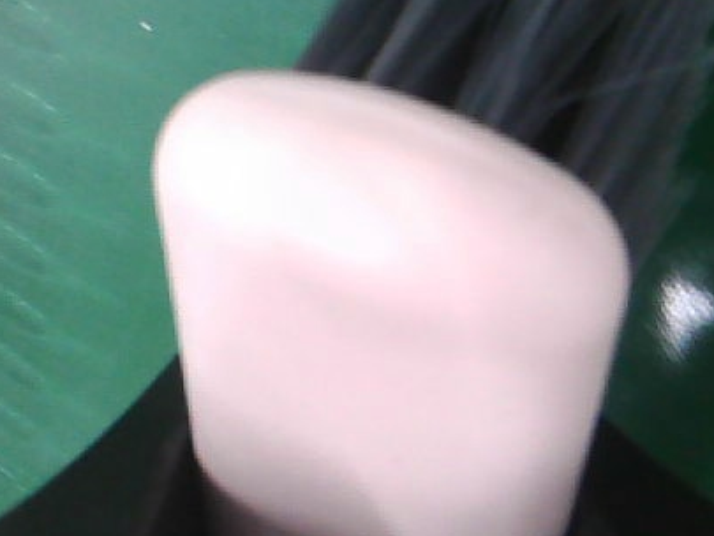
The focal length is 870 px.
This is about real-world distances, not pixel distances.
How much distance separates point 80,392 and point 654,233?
149mm

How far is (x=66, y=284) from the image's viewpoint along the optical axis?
21.1cm

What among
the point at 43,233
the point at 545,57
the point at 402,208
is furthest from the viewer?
the point at 43,233

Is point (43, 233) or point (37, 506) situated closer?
point (37, 506)

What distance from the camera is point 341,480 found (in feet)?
0.27

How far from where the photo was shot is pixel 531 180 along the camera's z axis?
7.2 cm

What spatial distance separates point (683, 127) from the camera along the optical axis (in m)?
0.14

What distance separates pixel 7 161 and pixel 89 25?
45mm

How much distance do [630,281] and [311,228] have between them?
0.10 metres

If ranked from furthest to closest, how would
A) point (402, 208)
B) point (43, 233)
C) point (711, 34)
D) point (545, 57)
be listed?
1. point (43, 233)
2. point (711, 34)
3. point (545, 57)
4. point (402, 208)

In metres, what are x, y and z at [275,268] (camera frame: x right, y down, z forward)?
(-0.007, 0.000, 0.076)

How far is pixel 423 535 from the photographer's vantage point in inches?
3.26

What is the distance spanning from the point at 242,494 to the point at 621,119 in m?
0.07

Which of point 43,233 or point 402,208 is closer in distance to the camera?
point 402,208

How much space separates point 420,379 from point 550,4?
0.07 metres

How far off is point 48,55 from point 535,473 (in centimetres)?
14.1

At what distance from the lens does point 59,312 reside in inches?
8.51

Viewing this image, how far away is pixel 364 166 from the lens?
0.07 m

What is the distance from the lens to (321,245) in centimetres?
7.3

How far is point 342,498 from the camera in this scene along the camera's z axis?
0.08m

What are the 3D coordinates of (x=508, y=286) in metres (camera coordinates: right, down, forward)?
(0.012, 0.001, 0.071)

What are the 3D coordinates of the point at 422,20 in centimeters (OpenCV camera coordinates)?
(0.9, -3.6, 12.3)
